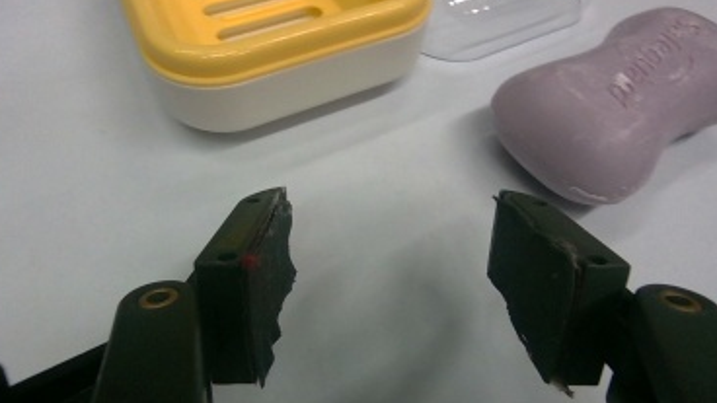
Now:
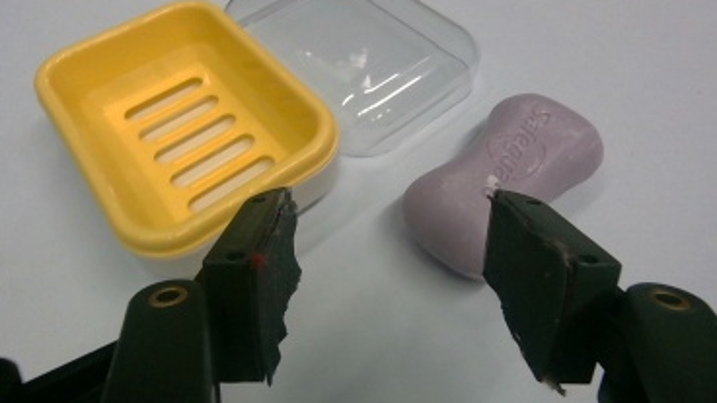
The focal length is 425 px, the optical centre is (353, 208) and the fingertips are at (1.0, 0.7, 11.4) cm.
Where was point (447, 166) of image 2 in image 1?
[562, 58]
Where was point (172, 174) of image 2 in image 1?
[206, 4]
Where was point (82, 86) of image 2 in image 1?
out of view
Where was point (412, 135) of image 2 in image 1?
[506, 47]
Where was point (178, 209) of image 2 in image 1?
[206, 35]
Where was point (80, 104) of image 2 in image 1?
out of view
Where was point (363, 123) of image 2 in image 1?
[453, 15]
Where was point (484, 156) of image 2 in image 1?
[612, 54]
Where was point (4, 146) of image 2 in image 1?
out of view
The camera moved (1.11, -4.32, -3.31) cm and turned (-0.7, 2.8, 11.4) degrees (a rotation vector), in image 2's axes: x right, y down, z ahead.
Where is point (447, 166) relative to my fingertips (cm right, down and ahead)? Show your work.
In image 1: (562, 58)
Lens distortion: small
Corrected for the turn = (562, 58) rotated by (0.7, -2.8, -11.4) degrees = (504, 20)
Disparity in y = 20 - 166 = -146 px
Pixels from centre = 20 - 208 = -188 px
Depth = (focal length * move down - pixels from centre * move ahead) / disparity = (425 * (-4.32) - (-188) * (-3.31)) / (-146) = (-1836 - 622.28) / (-146) = -2458.28 / (-146) = 16.8 cm
Right of the camera = (x - centre x) * depth / focal length = (447 - 353) * 16.8 / 425 = 3.7 cm
Down from the camera = (y - centre y) * depth / focal length = (166 - 208) * 16.8 / 425 = -1.7 cm
From the fingertips = (right, down, depth) - fingertips = (3.7, -1.7, 16.8) - (1.0, 0.7, 11.4) = (2.7, -2.4, 5.4) cm
Between the fingers? no
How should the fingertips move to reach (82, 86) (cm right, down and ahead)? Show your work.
In image 1: out of view, so can't triangulate
Depth by eye ~ 20.2 cm
Right of the camera ~ -13.0 cm
Down from the camera ~ -5.9 cm
From the fingertips = (right, down, depth) - fingertips = (-13.0, -5.9, 20.2) - (1.0, 0.7, 11.4) = (-14.0, -6.6, 8.8) cm
Between the fingers? no
